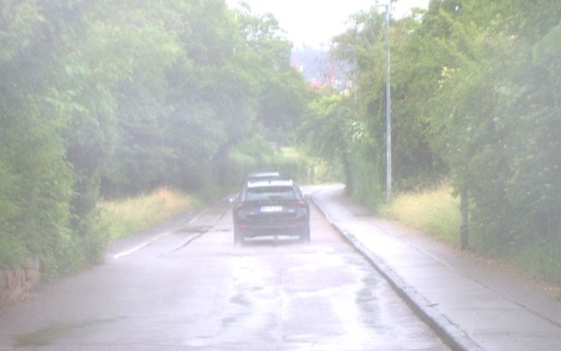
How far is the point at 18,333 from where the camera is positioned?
26456 millimetres

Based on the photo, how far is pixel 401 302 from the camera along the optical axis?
3290cm

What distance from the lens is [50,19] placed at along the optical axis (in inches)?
906

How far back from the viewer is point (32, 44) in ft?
75.9

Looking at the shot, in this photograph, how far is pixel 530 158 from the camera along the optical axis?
32.2 metres

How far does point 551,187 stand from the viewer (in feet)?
104

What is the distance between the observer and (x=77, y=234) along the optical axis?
3777 cm

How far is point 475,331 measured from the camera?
23882 millimetres

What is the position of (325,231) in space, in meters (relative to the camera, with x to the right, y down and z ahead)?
(1.01, 1.27, 55.90)

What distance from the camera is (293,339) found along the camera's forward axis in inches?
1001
